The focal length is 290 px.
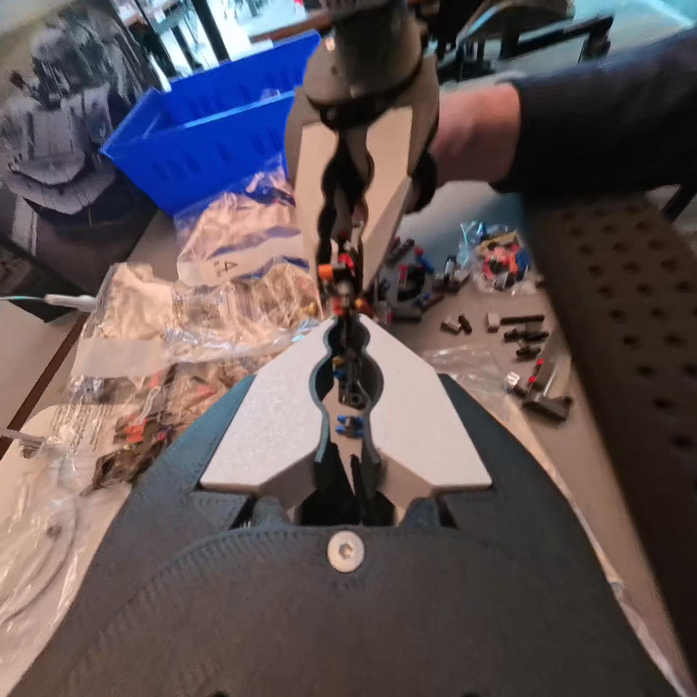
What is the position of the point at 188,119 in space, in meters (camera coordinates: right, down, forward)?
(-0.272, -0.389, 0.496)

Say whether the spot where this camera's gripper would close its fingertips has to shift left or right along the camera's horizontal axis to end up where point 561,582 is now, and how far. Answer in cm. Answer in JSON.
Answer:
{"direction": "right", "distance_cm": 3.5}

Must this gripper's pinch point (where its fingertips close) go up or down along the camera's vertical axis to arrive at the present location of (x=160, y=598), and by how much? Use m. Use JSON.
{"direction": "down", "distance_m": 0.053}

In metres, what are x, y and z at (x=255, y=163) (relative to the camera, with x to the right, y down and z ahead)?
(-0.121, -0.242, 0.382)

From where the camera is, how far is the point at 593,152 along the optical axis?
23.3cm

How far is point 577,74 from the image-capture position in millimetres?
218

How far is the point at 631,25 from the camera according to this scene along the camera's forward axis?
1910 millimetres

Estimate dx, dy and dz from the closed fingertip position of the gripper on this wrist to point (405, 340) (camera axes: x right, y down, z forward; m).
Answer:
(0.049, 0.008, 0.100)

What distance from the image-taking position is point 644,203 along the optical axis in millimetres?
245

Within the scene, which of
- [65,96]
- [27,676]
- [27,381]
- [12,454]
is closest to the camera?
[27,676]

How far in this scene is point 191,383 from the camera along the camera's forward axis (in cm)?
26.1

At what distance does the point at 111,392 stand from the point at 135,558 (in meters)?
0.282

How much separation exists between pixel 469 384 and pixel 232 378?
0.649 feet

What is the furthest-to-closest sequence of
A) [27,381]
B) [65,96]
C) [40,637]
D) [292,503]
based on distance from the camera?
[65,96], [27,381], [40,637], [292,503]

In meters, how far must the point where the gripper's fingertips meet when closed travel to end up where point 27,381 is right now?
0.401

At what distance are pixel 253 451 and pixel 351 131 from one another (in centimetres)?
20.7

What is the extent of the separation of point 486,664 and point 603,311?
241mm

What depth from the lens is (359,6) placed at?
0.549 feet

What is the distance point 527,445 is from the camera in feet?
0.614

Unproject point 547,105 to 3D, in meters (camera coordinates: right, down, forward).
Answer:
(0.151, -0.184, 0.222)

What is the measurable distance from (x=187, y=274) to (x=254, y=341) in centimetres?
12.2

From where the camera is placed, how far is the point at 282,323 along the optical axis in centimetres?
28.3

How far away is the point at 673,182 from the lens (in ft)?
0.812

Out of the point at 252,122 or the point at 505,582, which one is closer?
the point at 505,582

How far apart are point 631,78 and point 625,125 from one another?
29mm

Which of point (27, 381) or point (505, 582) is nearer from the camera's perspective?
point (505, 582)

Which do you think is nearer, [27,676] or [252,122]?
[27,676]
